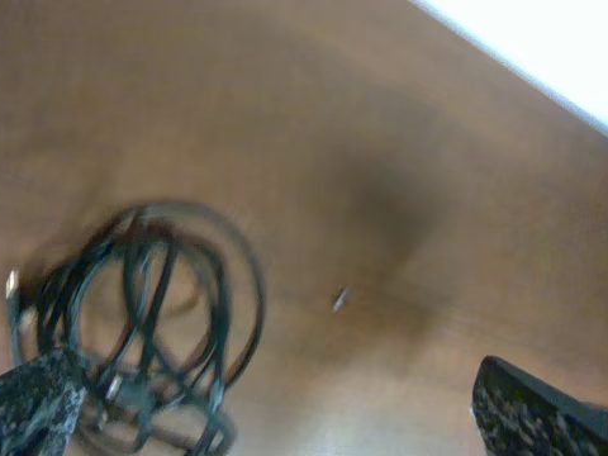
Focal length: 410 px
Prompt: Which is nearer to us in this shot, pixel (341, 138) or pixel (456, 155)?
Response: pixel (341, 138)

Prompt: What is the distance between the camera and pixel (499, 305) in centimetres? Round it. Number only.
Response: 54

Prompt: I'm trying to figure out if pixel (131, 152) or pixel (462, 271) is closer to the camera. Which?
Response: pixel (131, 152)

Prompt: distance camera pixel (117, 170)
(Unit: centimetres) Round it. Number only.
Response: 33

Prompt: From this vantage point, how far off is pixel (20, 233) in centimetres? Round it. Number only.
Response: 29

